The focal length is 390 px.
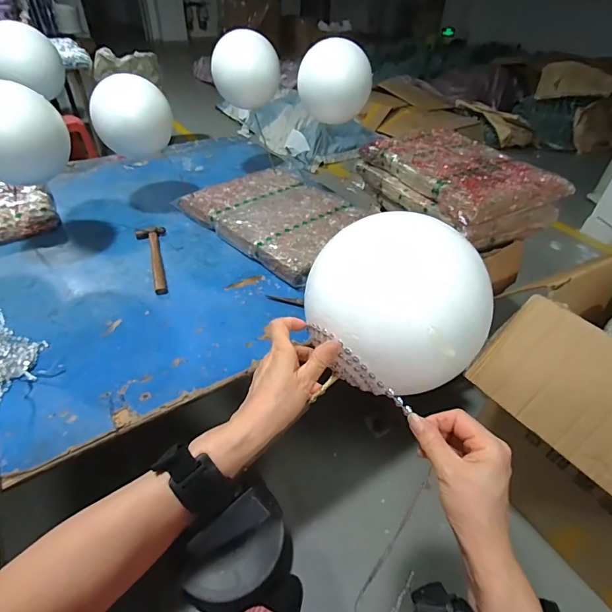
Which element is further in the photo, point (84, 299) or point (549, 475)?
point (549, 475)

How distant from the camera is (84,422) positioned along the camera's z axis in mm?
614

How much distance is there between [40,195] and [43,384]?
70.7cm

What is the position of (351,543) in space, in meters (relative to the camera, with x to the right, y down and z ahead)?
(0.140, 0.725, 1.180)

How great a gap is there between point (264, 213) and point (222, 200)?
0.149m

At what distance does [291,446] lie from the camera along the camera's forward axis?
53.43 inches

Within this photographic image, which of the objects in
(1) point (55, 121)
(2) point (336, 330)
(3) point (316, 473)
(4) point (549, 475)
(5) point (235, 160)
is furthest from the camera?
(5) point (235, 160)

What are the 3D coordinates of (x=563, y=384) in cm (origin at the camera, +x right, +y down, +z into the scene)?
(55.1, 16.9, 82.8)

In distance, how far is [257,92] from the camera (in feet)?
3.809

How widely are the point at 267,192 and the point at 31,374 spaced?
758 mm

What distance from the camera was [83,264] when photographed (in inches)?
37.44

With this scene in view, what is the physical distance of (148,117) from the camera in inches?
40.19

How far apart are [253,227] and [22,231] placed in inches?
24.16

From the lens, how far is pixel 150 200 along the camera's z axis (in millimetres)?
1223

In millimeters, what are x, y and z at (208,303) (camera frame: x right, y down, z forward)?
(-216, -5, 852)

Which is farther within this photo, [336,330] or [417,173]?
[417,173]

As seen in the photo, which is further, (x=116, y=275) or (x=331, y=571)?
(x=331, y=571)

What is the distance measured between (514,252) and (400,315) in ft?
3.365

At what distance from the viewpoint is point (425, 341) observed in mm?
341

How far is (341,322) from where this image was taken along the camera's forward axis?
369 millimetres

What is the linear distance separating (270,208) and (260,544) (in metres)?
0.902

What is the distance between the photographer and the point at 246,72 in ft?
3.618

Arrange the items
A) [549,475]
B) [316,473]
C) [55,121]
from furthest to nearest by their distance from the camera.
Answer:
[316,473] > [549,475] > [55,121]
